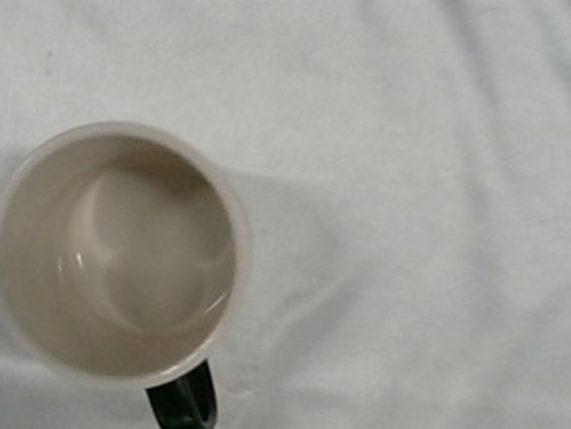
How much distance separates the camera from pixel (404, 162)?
14.1 inches
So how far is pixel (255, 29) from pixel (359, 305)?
5.2 inches
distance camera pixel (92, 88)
14.3 inches
